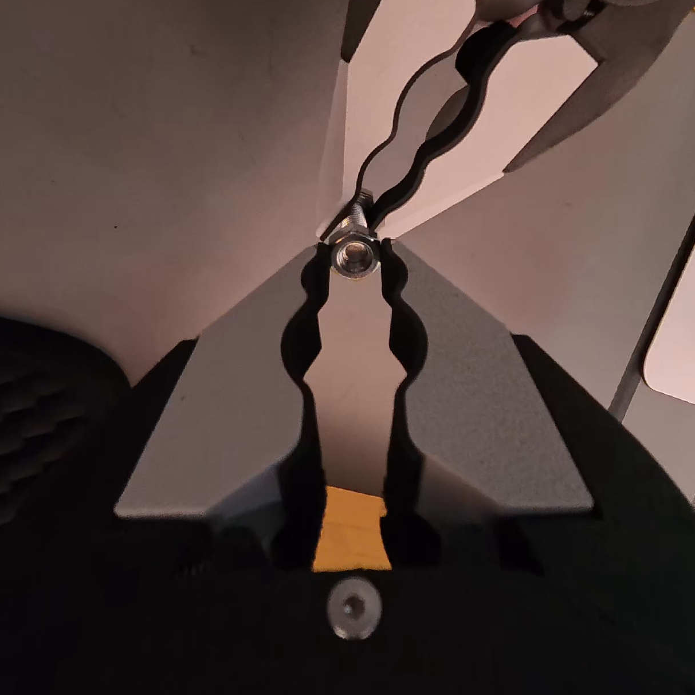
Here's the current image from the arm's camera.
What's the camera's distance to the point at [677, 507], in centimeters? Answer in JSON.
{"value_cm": 6.6}
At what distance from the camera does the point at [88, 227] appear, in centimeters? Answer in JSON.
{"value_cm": 22.8}
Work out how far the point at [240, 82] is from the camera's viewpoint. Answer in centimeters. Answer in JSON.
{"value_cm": 22.6}
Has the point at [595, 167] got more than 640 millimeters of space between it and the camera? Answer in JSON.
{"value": false}
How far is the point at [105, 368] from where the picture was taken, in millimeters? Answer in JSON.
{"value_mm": 245}
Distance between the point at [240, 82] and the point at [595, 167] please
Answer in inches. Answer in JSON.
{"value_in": 10.1}
